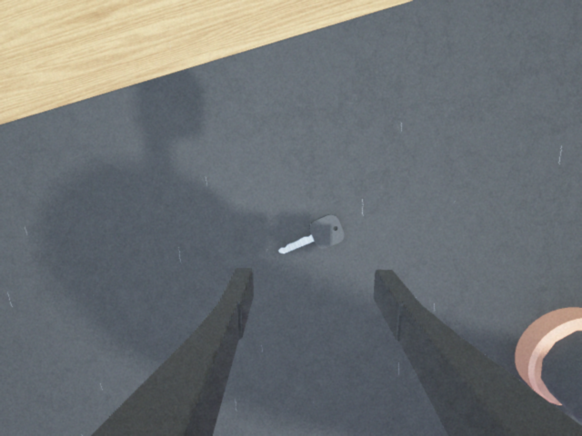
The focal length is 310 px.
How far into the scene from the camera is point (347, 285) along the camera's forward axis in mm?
277

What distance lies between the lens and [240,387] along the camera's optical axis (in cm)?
30.2

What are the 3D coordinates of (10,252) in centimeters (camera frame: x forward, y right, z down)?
(27.1, -24.3, 3.0)

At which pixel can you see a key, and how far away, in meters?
(320, 233), 0.263 meters

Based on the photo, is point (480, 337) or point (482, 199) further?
point (480, 337)

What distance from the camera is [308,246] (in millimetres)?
269

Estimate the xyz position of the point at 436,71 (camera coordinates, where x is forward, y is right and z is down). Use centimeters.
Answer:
(23.7, 11.1, -11.1)

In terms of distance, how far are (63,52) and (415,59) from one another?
1.136 metres

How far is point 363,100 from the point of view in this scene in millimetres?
242

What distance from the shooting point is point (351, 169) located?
254 mm

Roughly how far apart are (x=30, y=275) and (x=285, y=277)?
0.226m

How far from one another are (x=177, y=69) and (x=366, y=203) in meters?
0.931

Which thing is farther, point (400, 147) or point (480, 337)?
point (480, 337)

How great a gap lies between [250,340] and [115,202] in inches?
6.69

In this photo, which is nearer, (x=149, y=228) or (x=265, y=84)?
(x=265, y=84)

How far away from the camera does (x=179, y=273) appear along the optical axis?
0.903 ft

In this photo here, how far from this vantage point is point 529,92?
240mm

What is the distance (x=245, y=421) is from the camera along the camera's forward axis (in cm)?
31.1
